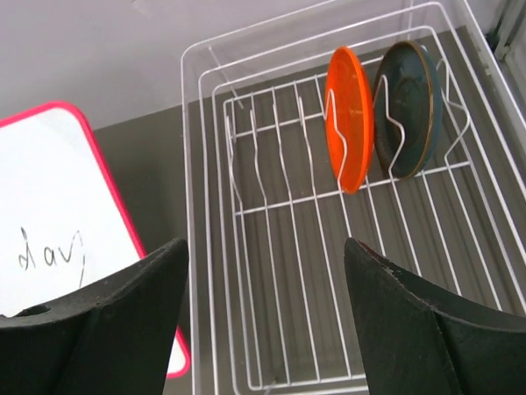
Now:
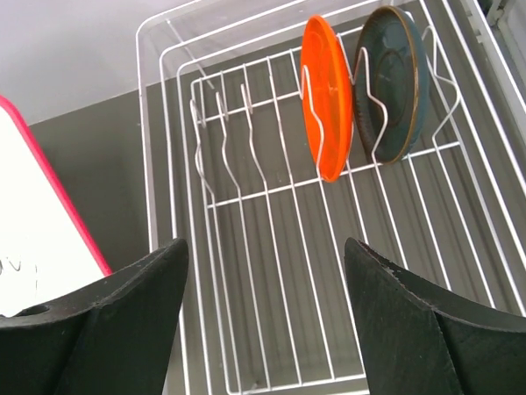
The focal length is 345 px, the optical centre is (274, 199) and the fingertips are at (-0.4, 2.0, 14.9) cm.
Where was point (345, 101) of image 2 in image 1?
[368, 121]
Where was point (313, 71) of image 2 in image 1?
[337, 95]
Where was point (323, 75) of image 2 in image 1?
[345, 98]
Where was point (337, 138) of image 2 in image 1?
[359, 154]
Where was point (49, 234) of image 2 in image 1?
[100, 229]
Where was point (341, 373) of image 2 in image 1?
[357, 371]
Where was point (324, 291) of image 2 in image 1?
[342, 295]
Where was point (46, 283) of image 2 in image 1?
[89, 275]
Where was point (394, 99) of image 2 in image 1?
[410, 122]
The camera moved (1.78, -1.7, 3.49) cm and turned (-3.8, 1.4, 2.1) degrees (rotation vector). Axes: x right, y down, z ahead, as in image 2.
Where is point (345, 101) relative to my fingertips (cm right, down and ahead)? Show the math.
Match in image 1: (368, 121)
Lens distortion: small
Corrected for the turn = (368, 121) rotated by (3.8, -1.4, -2.1) degrees = (357, 94)
Parallax in x = 357 - 345 = 12 px
Pixels from centre = 357 - 274 = 83 px
Depth = (focal length · move right - pixels from centre · move ahead) / parallax = (345 · 1.78 - 83 · 3.49) / 12 = (614.1 - 289.67) / 12 = 324.43 / 12 = 27.0 cm
Right of the camera = (x - centre x) · depth / focal length = (345 - 274) · 27.0 / 345 = 5.6 cm
Down from the camera = (y - centre y) · depth / focal length = (101 - 199) · 27.0 / 345 = -7.7 cm
Offset = (right, down, depth) - fingertips = (5.6, -7.7, 27.0) - (-0.4, 2.0, 14.9) = (6.0, -9.7, 12.1) cm
Between the fingers? no
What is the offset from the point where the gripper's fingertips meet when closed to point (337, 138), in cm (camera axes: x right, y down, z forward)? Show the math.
Match in image 1: (359, 154)
Lens distortion: small
Corrected for the turn = (359, 154) rotated by (3.8, -1.4, -2.1) degrees = (349, 128)
Parallax in x = 349 - 337 = 12 px
Pixels from centre = 349 - 274 = 75 px
Depth = (focal length · move right - pixels from centre · move ahead) / parallax = (345 · 1.78 - 75 · 3.49) / 12 = (614.1 - 261.75) / 12 = 352.35 / 12 = 29.4 cm
Right of the camera = (x - centre x) · depth / focal length = (337 - 274) · 29.4 / 345 = 5.4 cm
Down from the camera = (y - centre y) · depth / focal length = (138 - 199) · 29.4 / 345 = -5.2 cm
Offset = (right, down, depth) - fingertips = (5.4, -5.2, 29.4) - (-0.4, 2.0, 14.9) = (5.8, -7.2, 14.5) cm
Between the fingers? no
